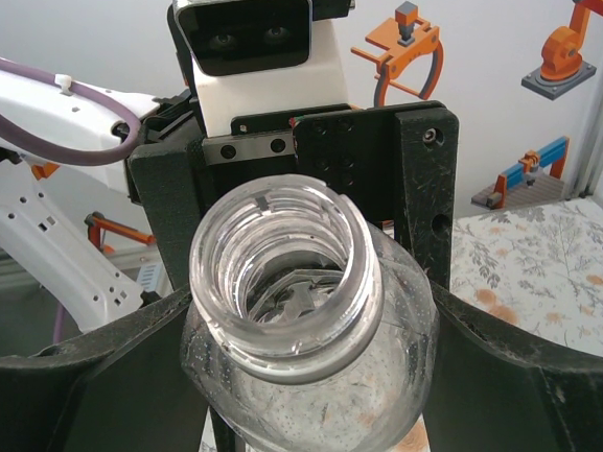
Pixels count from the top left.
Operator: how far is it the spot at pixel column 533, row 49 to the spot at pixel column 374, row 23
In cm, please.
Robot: 26.6cm
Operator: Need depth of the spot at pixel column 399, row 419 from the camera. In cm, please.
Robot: 9.6cm
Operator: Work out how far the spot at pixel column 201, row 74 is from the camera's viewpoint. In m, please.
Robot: 0.160m
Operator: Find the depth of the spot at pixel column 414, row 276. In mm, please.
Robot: 103mm
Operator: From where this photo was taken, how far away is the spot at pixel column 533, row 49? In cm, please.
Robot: 63.7cm
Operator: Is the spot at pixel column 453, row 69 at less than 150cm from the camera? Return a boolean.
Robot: true
